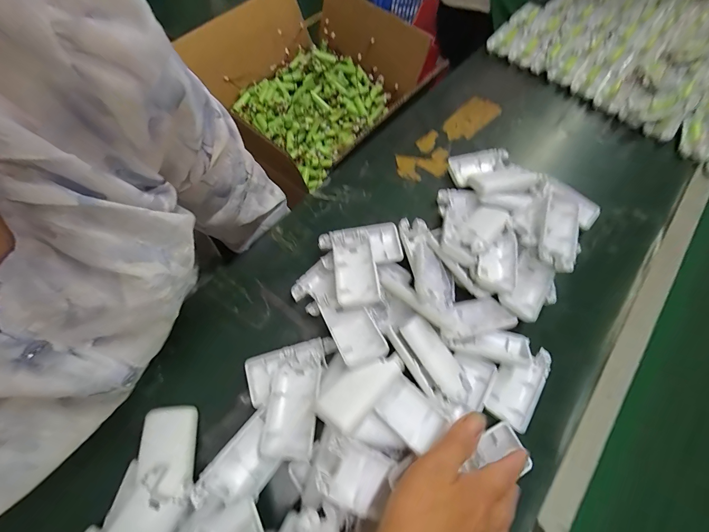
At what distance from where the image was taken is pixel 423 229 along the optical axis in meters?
0.417

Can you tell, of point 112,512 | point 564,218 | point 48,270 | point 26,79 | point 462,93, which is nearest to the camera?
point 26,79

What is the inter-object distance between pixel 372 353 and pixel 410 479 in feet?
0.357

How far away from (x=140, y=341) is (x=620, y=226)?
0.588 m

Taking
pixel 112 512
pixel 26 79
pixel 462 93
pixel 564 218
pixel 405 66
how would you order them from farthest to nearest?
pixel 405 66 → pixel 462 93 → pixel 564 218 → pixel 112 512 → pixel 26 79

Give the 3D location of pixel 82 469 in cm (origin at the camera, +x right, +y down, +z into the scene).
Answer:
(-25.6, 19.1, 30.9)

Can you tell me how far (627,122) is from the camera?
1.823 feet

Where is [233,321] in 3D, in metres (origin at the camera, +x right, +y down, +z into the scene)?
(-0.137, 0.063, 0.374)

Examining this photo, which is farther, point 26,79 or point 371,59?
point 371,59

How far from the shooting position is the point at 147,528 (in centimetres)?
28.2

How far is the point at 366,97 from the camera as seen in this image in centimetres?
70.2

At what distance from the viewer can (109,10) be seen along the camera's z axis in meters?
0.146

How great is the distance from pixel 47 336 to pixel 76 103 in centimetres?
13.6

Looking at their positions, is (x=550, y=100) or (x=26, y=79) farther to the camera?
(x=550, y=100)

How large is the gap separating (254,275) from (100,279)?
0.647 ft

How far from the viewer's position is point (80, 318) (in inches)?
8.09

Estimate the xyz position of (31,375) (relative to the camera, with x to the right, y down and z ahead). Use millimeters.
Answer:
(-194, 66, 198)

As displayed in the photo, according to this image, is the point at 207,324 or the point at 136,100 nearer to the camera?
the point at 136,100

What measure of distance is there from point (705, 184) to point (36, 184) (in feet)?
2.635

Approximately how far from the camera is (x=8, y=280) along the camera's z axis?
0.608 feet

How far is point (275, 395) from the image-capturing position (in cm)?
32.1

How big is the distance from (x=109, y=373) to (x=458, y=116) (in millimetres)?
549

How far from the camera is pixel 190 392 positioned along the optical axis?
13.46 inches
